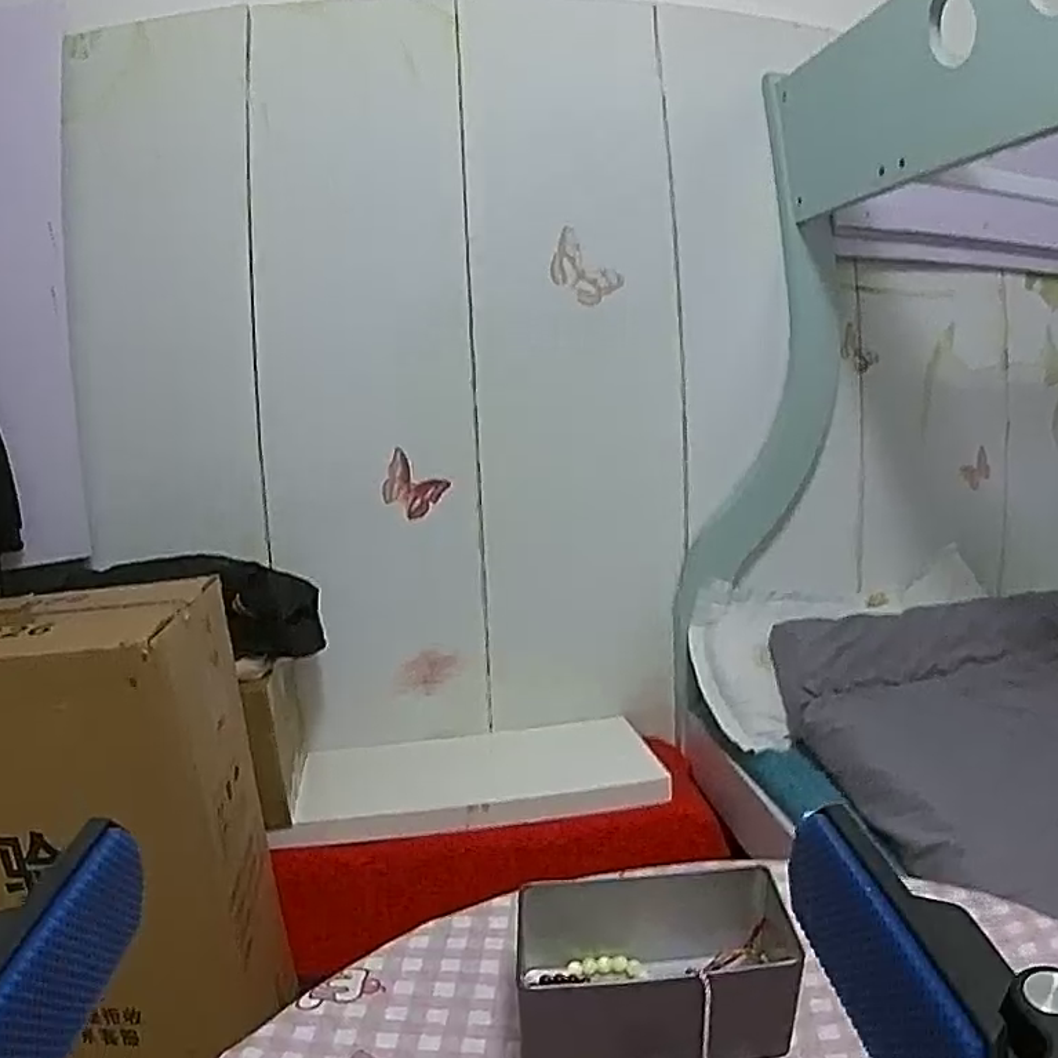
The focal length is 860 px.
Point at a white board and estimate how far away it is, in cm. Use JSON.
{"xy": [566, 159], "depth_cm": 143.8}
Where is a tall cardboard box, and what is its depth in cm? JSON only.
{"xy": [21, 719], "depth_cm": 83.4}
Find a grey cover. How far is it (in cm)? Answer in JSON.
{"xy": [995, 737], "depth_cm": 106.9}
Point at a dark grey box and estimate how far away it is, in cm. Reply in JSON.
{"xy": [665, 917], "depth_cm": 45.5}
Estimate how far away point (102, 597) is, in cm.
108.0
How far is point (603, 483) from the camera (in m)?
1.568
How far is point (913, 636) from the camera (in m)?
1.350
